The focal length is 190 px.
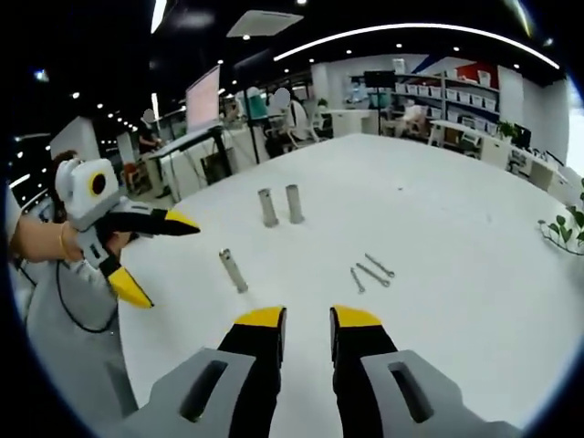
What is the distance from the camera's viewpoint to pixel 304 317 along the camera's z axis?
186mm

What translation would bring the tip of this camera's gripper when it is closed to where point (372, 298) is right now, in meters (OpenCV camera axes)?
(0.074, 0.022, 0.066)

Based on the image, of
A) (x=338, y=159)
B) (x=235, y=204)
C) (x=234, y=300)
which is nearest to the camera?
(x=234, y=300)

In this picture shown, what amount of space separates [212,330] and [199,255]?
0.480ft

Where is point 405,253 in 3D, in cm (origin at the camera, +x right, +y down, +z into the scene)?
(14.3, 4.2, 23.8)

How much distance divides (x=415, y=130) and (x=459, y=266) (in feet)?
13.933

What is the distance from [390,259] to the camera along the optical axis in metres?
0.234

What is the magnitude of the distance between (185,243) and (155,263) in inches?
2.94

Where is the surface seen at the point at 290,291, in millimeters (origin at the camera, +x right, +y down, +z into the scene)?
(-13, 80, 217)

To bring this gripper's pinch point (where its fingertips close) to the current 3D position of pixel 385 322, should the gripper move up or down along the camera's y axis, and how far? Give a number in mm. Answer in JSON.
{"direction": "down", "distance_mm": 39}

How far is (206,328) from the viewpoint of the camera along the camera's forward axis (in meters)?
0.178

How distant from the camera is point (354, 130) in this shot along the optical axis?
3025 mm

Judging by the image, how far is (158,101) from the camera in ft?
10.756

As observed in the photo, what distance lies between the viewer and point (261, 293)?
0.218 meters

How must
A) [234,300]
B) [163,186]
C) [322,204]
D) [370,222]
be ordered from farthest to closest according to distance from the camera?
[163,186] > [322,204] > [370,222] > [234,300]

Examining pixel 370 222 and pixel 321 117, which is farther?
pixel 321 117

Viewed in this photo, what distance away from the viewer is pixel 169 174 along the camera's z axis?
1.568 m

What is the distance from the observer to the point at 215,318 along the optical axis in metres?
0.189

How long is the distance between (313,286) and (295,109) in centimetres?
227.2

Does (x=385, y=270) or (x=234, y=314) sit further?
(x=385, y=270)

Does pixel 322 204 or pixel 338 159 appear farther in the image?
pixel 338 159

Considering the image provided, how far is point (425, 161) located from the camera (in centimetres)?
54.5

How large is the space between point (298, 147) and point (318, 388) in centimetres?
234.2

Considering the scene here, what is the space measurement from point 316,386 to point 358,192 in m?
0.359

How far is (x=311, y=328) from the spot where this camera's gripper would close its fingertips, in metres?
0.066

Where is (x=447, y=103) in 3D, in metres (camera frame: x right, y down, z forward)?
(3.409, -2.788, 2.882)

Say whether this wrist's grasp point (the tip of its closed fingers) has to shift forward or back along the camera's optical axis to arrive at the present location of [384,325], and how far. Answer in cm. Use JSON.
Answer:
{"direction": "forward", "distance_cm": 3.8}
